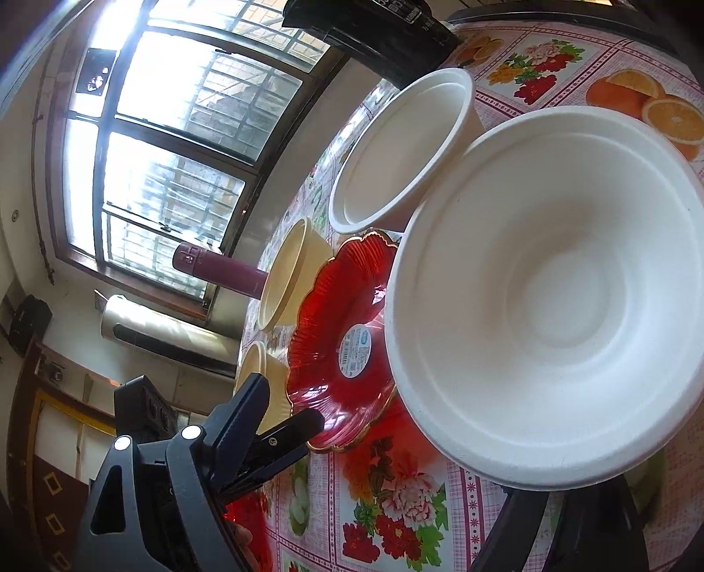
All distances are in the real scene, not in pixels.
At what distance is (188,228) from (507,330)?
195.3cm

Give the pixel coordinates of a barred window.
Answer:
(175, 131)

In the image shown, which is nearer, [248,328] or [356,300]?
[356,300]

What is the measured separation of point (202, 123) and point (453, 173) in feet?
5.39

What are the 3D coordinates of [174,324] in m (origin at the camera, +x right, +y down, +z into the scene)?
(-1.397, 0.158, 1.712)

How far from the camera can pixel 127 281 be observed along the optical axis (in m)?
1.64

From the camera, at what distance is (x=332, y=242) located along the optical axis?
344mm

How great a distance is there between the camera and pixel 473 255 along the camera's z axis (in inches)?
5.07

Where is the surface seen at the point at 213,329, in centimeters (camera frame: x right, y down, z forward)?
(-124.1, 22.7, 207.2)

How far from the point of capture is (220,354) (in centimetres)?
183.3

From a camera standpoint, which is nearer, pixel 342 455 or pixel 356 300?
pixel 342 455

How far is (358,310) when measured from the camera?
0.757ft

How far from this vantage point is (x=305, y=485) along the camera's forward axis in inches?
8.28

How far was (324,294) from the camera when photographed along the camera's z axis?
0.25 metres

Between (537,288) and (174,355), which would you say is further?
(174,355)

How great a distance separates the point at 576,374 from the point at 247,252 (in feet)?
5.65

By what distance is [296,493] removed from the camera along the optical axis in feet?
0.71

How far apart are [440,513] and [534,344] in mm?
96
